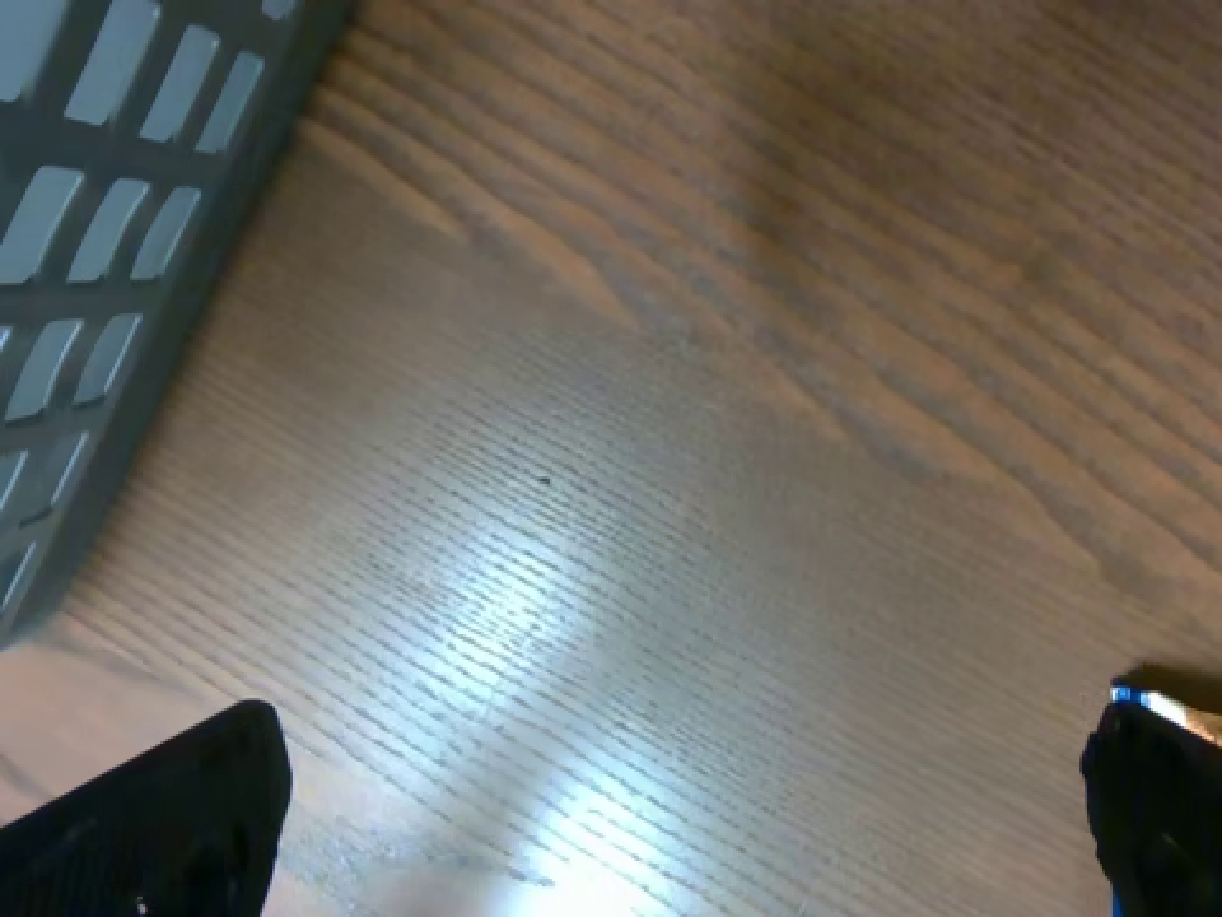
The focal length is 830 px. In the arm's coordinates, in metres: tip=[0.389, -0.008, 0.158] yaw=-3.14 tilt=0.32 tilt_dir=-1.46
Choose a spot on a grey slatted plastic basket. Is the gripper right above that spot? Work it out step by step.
Grey slatted plastic basket: pixel (75, 123)
Going straight down, the gripper lands at: (694, 495)
Gap right in the image: about -0.116 m
Gap up in the image: about 0.086 m
Image right, in the arm's axes = (cos(yaw), sin(yaw)) = (cos(-3.14), sin(-3.14)) = (-1.000, -0.002)
Image up, in the arm's axes = (-sin(yaw), cos(yaw)) = (0.002, -1.000)
Move = gap right * image right + gap up * image up = -0.116 * (-1.000, -0.002) + 0.086 * (0.002, -1.000) = (0.116, -0.086) m
Goal = tip + move = (0.389, -0.008) + (0.116, -0.086) = (0.505, -0.094) m
Distance to move = sqrt(0.116^2 + (-0.086)^2) = 0.144 m
Lined up (within 0.02 m)? 0.144 >= 0.02, so no
